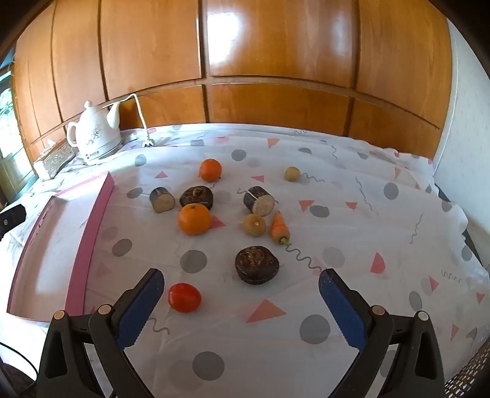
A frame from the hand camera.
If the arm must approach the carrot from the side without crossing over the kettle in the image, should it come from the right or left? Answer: right
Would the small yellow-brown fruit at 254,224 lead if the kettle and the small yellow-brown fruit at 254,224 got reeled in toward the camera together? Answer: yes
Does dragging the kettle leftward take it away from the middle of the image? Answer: yes
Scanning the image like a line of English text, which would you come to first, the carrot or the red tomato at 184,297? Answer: the red tomato
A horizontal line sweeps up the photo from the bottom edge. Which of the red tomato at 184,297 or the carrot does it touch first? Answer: the red tomato
